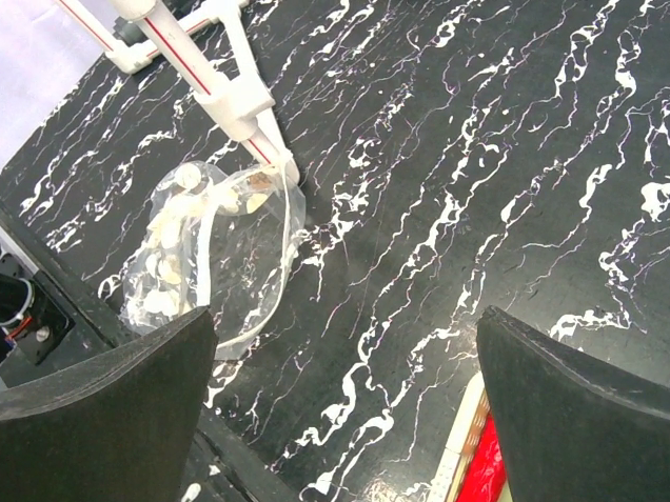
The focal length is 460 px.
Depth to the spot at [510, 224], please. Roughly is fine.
Looks like 45 centimeters.
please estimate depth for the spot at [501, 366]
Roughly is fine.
I'd estimate 12 centimeters.
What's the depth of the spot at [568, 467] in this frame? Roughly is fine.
Around 8 centimeters.
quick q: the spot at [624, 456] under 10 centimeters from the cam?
yes
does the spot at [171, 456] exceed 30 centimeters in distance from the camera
no
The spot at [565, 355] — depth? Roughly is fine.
Approximately 10 centimeters.
